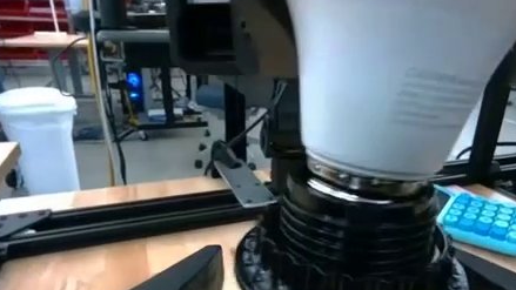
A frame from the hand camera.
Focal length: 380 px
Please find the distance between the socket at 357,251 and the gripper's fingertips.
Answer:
42 mm
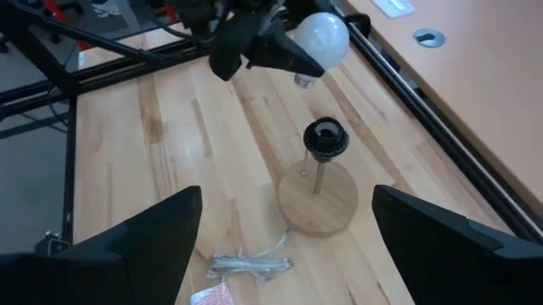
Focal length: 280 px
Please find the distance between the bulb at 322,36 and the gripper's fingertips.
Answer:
219 mm
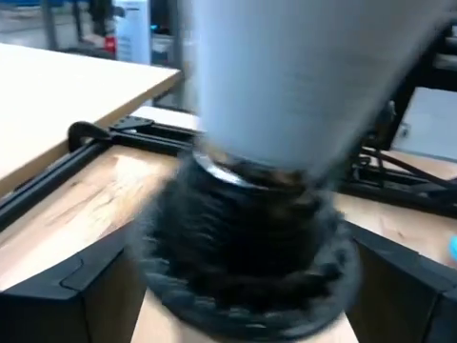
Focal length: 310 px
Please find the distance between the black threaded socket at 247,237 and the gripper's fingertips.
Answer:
51 mm
